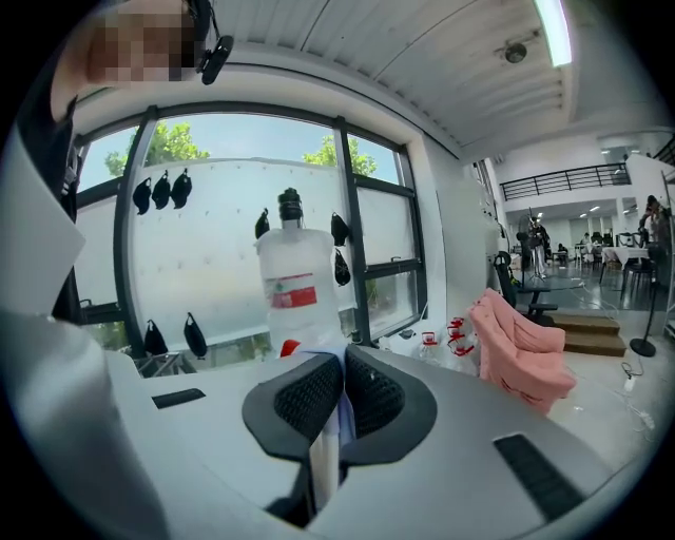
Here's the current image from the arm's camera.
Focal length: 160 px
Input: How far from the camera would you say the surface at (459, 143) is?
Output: 181.0 centimetres from the camera.
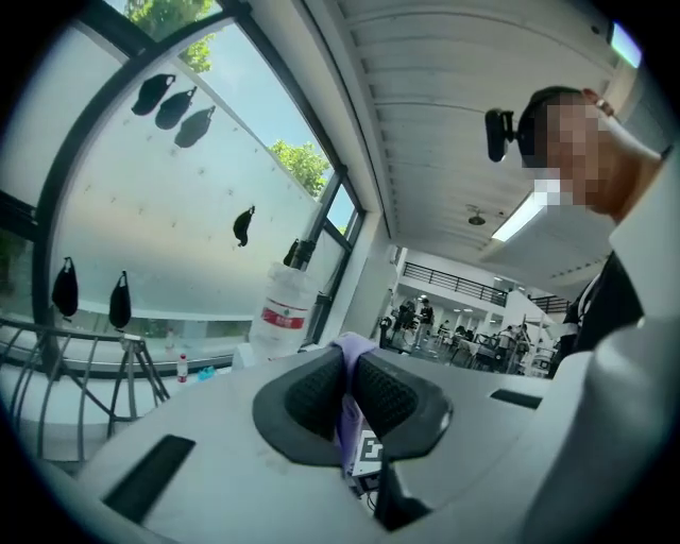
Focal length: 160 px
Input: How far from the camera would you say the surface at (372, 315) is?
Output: 204.6 centimetres from the camera.
